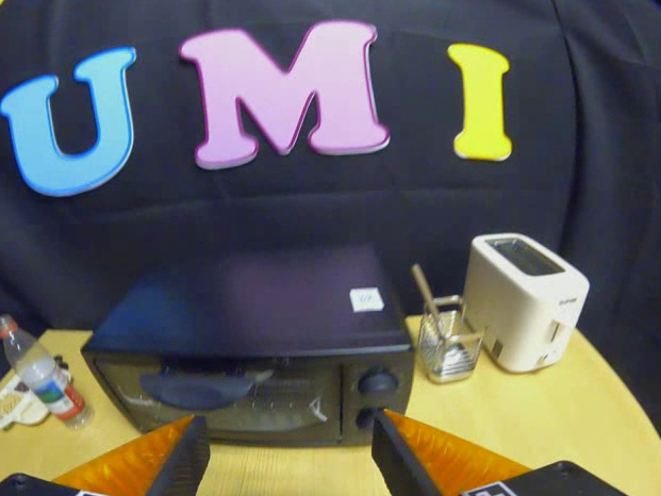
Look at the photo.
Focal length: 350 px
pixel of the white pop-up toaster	524,301
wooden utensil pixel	425,292
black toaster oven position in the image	251,352
